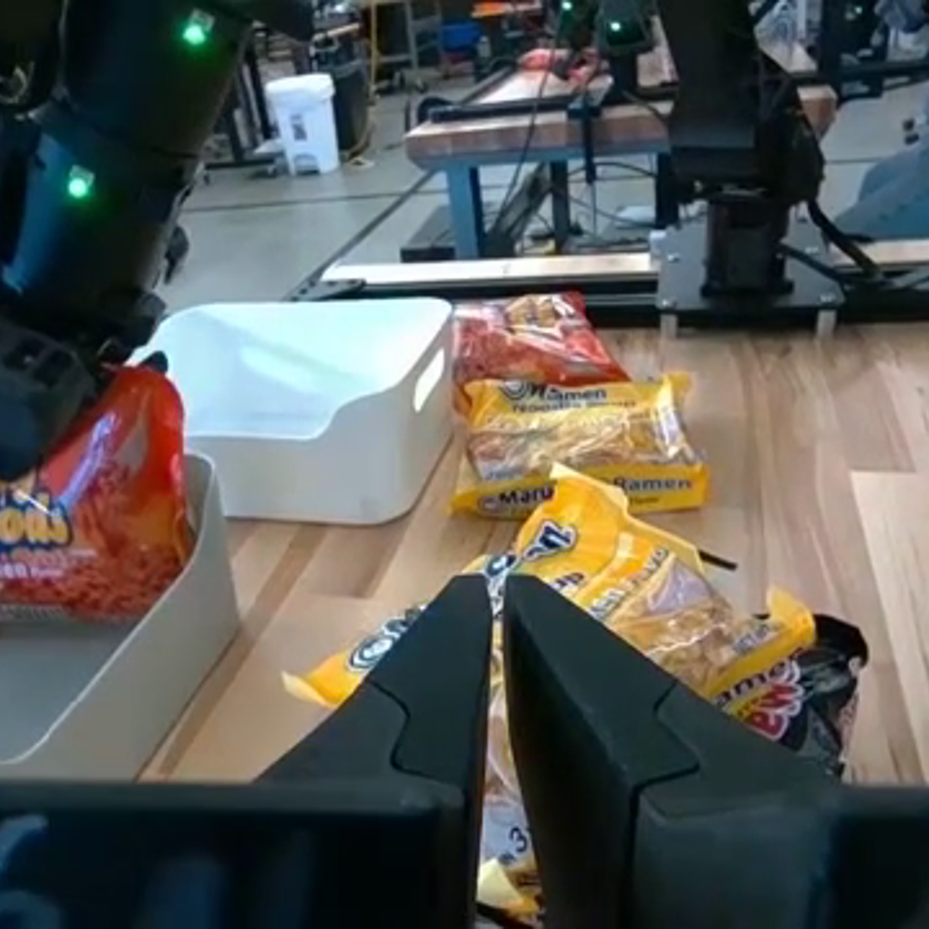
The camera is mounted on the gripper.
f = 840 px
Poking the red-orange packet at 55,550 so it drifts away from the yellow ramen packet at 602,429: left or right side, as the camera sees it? right
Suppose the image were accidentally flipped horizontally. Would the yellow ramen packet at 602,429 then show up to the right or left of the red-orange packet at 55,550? left
